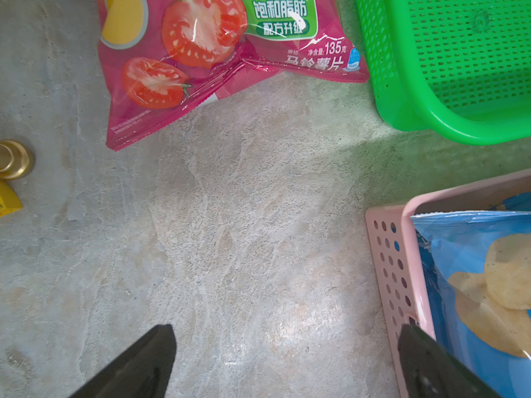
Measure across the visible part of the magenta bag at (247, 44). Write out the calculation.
Actual size ≈ 16.3 cm
Edge pixels: (100, 59), (344, 35)
Size in pixels = √((344 - 100)² + (59 - 35)²) = 245 px
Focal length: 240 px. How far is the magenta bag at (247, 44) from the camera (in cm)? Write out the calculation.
Distance = focal length · actual size / size in pixels = 240 · 16.3 / 245 = 16.0 cm
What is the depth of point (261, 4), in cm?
15.1
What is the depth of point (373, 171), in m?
0.260
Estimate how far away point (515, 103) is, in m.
0.297
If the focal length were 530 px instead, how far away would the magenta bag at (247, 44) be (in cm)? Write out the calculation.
Distance = focal length · actual size / size in pixels = 530 · 16.3 / 245 = 35.3 cm
